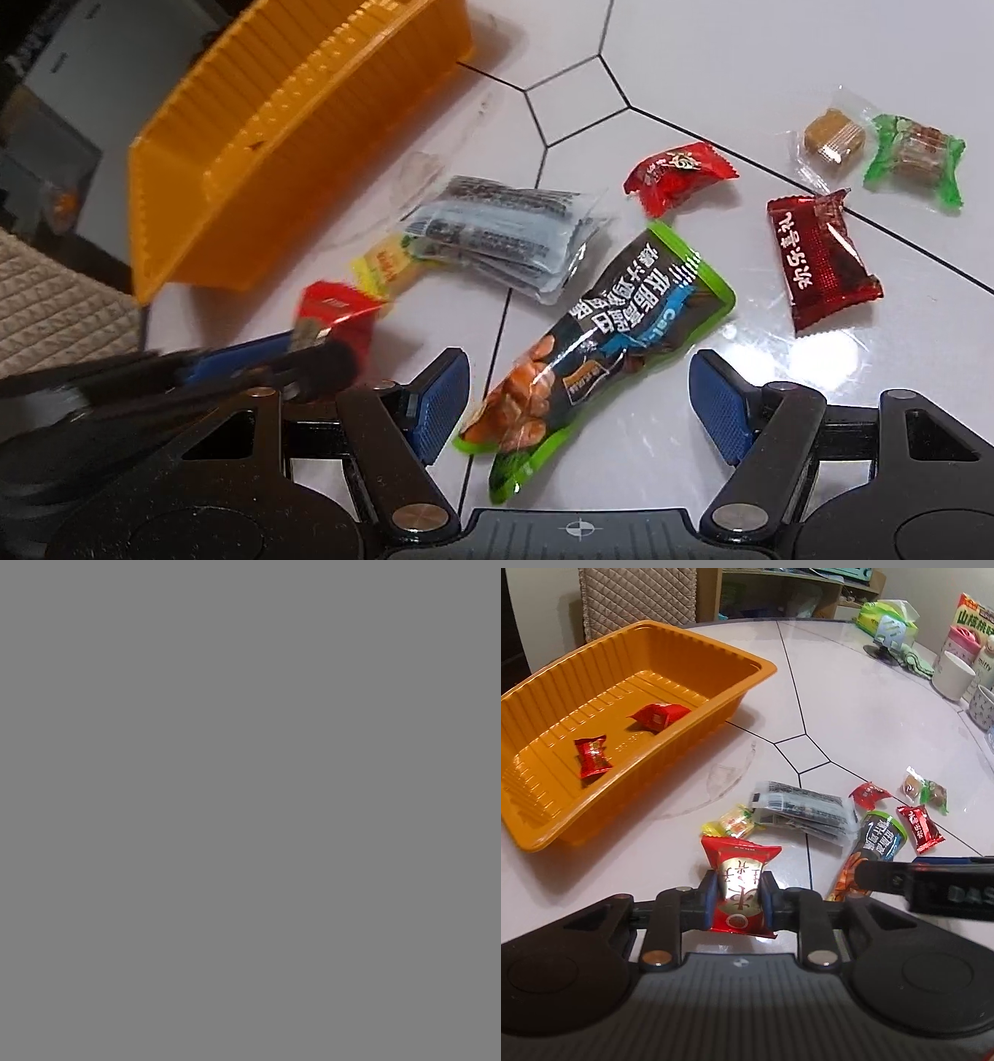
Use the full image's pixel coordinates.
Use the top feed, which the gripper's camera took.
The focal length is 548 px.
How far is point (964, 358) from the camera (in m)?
0.157
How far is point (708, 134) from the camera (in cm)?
23.8
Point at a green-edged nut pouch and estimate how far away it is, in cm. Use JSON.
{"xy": [603, 345], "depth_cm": 18.2}
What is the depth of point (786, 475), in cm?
6.6
